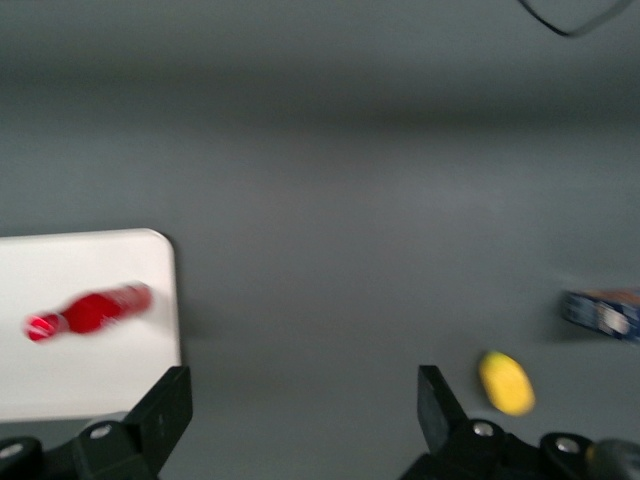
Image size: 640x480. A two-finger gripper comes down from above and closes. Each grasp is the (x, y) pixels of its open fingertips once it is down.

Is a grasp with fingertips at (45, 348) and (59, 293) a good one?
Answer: Yes

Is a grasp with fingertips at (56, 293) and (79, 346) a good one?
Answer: Yes

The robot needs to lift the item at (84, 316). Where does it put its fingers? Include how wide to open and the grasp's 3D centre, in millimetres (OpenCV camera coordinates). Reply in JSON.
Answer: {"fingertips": [[68, 293], [72, 348]], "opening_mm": 60, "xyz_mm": [-279, 88, 418]}

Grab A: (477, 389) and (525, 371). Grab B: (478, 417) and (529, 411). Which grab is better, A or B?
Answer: A

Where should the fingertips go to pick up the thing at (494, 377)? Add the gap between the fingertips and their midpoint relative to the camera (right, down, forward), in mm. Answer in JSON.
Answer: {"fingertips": [[471, 388], [533, 373]], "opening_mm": 89, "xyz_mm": [248, 196, 533]}

